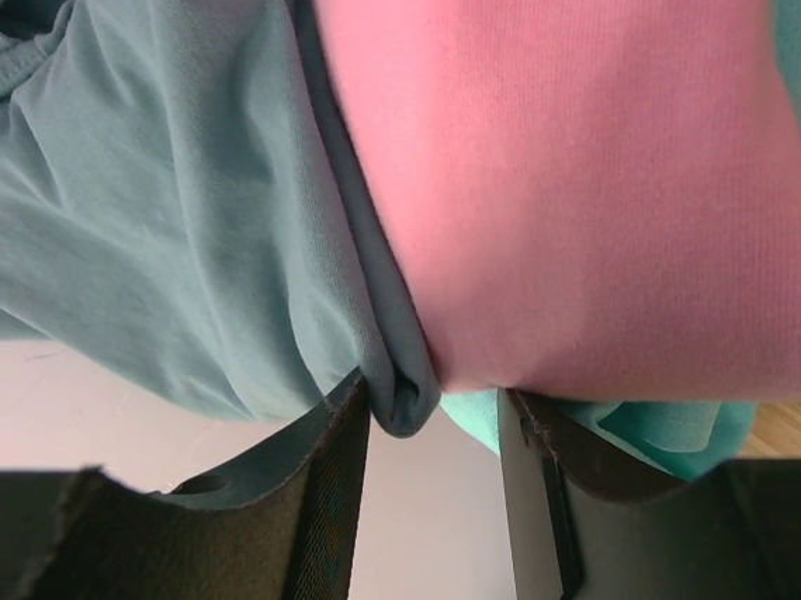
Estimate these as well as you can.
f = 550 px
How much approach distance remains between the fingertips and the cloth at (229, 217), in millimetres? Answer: 44 millimetres
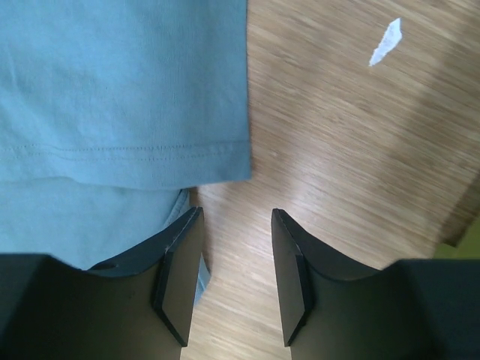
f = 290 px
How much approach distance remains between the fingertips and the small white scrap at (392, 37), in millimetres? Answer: 95 millimetres
